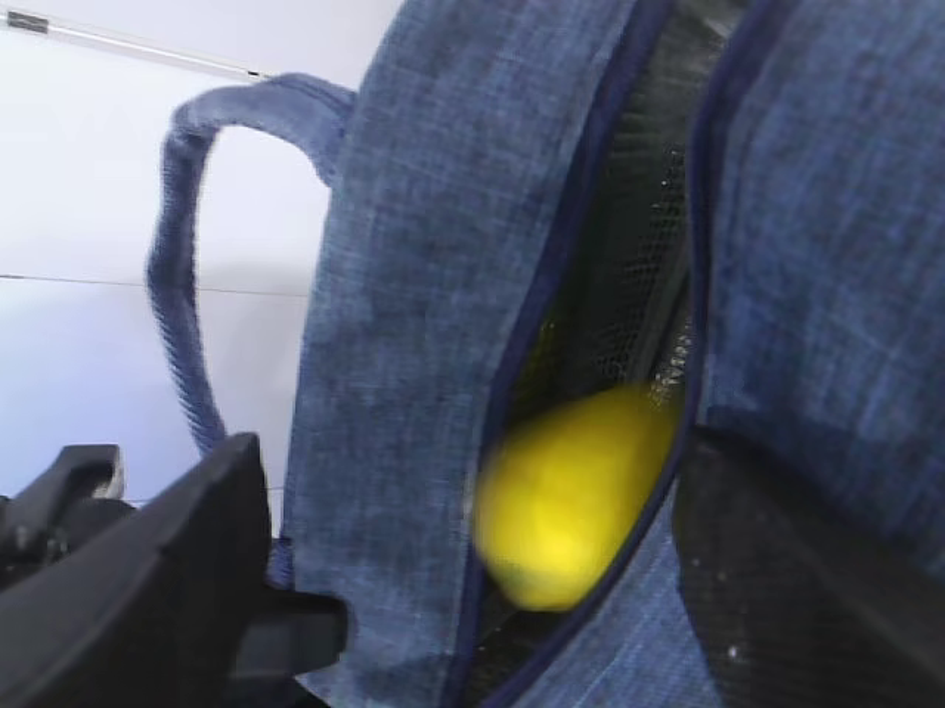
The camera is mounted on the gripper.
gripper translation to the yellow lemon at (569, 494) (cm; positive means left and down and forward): [-2, +1, +0]
